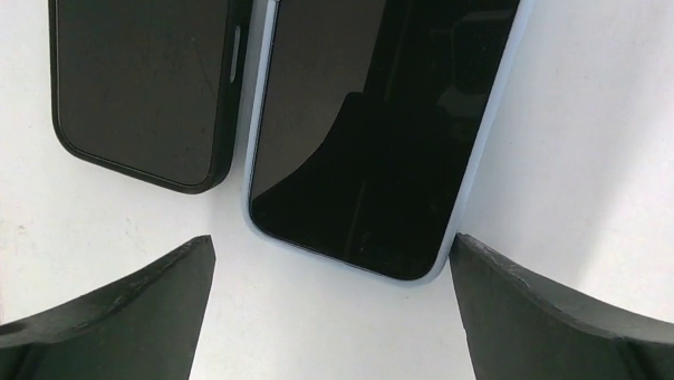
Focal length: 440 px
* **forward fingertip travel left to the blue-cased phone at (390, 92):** 2.6 centimetres.
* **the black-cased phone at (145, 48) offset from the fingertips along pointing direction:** 4.9 centimetres.
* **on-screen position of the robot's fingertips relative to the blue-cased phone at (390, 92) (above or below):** Below.
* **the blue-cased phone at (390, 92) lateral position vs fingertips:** 1.8 centimetres to the right.
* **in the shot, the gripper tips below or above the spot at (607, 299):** Above.
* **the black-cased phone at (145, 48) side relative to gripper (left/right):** Left.
